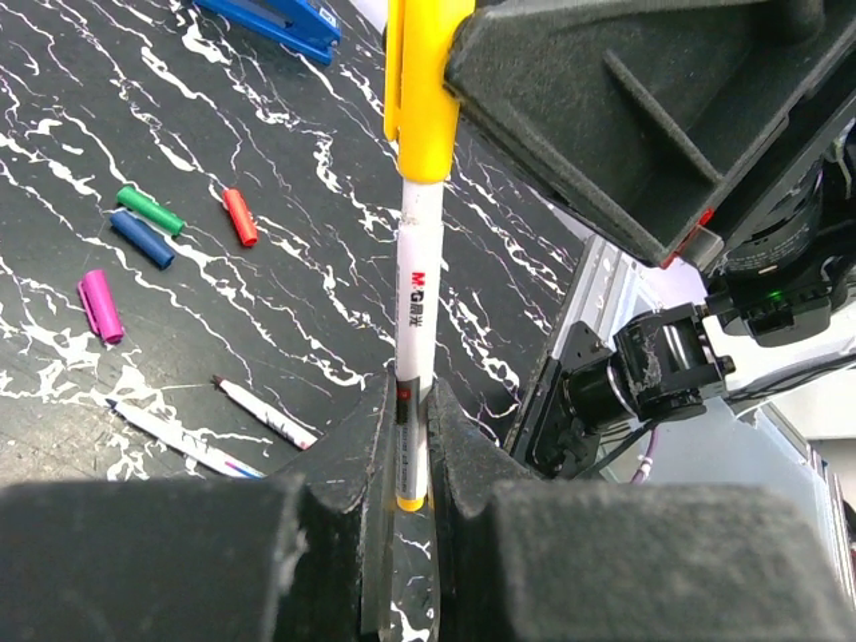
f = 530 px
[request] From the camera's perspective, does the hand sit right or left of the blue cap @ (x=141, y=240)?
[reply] right
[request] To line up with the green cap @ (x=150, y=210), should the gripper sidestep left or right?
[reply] left
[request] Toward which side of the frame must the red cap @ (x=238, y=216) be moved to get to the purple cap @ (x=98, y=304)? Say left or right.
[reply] left
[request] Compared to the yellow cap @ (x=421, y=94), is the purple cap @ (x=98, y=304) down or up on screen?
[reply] down
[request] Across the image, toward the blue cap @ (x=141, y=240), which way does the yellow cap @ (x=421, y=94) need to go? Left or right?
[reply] left
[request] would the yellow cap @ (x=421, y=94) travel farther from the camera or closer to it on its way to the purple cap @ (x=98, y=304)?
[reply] farther
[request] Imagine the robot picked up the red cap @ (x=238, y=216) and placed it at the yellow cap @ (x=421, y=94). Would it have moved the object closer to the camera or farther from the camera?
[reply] closer
